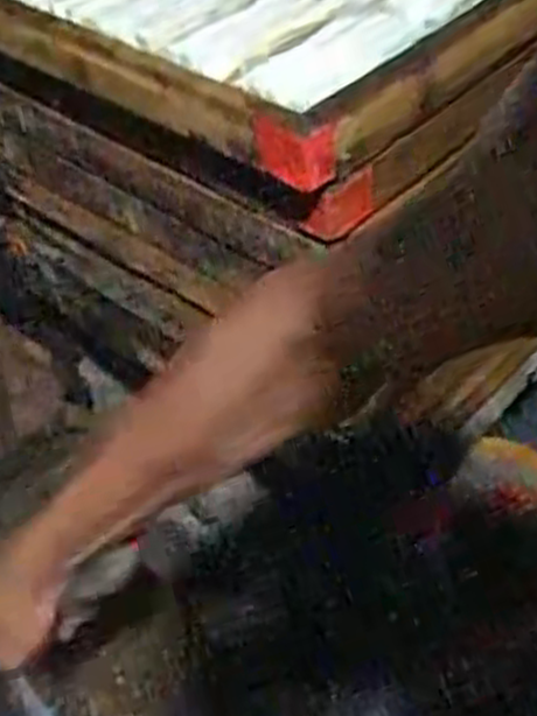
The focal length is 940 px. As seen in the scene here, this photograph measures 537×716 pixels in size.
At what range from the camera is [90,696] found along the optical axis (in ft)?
2.715

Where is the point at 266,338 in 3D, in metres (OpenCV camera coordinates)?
(-0.002, -0.021, 0.965)

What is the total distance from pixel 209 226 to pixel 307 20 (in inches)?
8.24

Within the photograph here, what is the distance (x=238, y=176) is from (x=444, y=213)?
0.575ft

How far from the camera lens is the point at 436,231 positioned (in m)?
0.785

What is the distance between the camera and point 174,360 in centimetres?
107.4

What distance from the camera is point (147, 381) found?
3.698 ft

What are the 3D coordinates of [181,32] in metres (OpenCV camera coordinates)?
(-0.078, -0.293, 0.824)

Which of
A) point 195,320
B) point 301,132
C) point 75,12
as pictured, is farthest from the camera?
point 195,320

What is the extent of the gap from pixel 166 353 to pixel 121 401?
114 mm

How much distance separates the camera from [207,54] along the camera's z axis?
30.76 inches

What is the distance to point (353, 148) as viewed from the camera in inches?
27.62

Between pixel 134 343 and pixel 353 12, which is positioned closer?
pixel 353 12

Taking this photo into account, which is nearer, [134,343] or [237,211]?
[237,211]

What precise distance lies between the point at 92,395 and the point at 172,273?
26.0 cm

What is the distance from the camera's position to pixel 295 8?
86.6cm

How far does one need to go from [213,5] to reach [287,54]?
13.1cm

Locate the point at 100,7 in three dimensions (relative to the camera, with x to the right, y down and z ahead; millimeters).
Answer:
(-165, -346, 905)

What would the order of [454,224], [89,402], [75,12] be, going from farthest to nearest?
[89,402] → [75,12] → [454,224]

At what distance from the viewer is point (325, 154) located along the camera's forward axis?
69.3cm

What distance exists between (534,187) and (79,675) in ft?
1.902

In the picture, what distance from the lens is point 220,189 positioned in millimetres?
801
